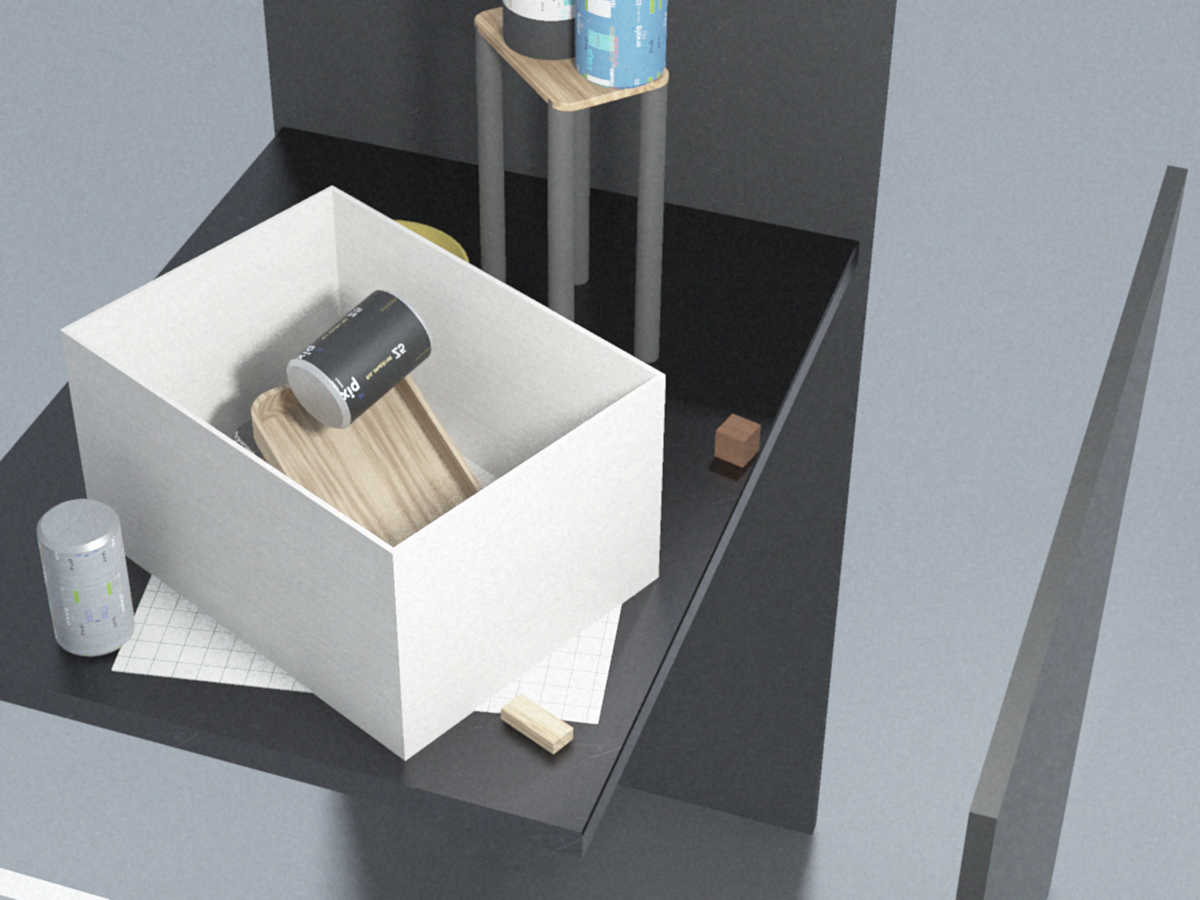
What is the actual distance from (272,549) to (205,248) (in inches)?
25.31

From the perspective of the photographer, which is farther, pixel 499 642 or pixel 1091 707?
pixel 1091 707

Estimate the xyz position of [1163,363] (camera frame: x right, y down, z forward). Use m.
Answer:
(0.888, -0.136, 3.854)

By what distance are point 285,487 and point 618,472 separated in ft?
0.923

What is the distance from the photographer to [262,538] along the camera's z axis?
76.26 inches

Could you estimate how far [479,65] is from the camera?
224.5cm

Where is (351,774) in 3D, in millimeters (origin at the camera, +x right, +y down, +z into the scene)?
(-196, 257, 1934)

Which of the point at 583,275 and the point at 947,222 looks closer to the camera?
the point at 583,275

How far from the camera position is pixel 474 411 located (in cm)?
218.6

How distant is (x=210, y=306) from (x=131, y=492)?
0.183 metres

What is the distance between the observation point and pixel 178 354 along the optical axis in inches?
83.76

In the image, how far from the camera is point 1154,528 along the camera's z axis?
354.7 centimetres

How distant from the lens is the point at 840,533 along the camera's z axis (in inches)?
108.82

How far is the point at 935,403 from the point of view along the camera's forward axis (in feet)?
12.366

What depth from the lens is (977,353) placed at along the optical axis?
387.0 cm

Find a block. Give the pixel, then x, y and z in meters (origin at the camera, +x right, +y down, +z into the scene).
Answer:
(537, 723), at (-0.050, 0.219, 1.955)

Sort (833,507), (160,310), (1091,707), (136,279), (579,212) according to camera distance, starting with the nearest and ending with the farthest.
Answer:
(160,310)
(579,212)
(833,507)
(1091,707)
(136,279)

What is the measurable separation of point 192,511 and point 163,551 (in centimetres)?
8.9
